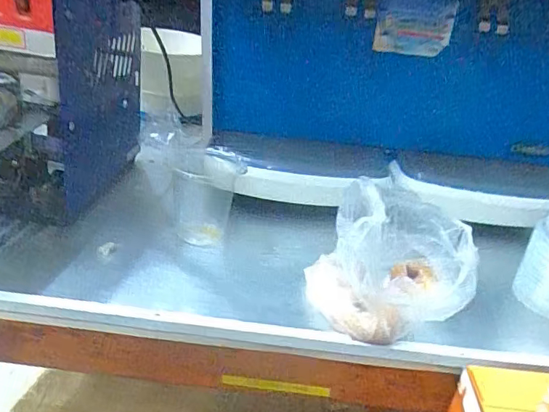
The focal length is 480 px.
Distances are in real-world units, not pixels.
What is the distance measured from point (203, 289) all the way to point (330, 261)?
0.450 ft

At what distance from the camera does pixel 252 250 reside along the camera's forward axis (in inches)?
22.72

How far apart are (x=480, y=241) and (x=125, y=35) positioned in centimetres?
55.6

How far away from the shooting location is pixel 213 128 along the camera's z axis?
763mm

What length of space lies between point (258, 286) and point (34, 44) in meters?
0.34

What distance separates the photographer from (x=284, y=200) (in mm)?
652

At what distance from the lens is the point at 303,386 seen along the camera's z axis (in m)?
0.49

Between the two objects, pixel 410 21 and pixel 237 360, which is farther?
pixel 410 21

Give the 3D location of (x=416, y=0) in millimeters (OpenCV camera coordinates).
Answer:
(167, -242, 566)

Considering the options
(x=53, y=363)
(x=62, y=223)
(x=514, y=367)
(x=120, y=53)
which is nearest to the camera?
(x=514, y=367)

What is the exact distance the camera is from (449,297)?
0.43m

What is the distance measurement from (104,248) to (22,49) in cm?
22.6

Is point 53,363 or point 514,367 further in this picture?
point 53,363

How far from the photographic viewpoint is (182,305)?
47.6 cm

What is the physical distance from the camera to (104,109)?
0.74 meters

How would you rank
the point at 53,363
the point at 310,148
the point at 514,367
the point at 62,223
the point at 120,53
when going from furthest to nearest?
the point at 310,148
the point at 120,53
the point at 62,223
the point at 53,363
the point at 514,367

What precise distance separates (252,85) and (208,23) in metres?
0.09

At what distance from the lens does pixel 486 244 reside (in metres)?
0.65

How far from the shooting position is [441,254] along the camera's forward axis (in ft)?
1.55

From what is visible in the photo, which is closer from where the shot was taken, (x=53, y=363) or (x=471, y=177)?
(x=53, y=363)

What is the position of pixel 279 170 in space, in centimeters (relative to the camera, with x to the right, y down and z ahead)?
(0.6, -4.6, 62.5)

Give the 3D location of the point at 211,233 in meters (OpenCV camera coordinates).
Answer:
(-0.078, 0.035, 0.596)

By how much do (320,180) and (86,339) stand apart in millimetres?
328
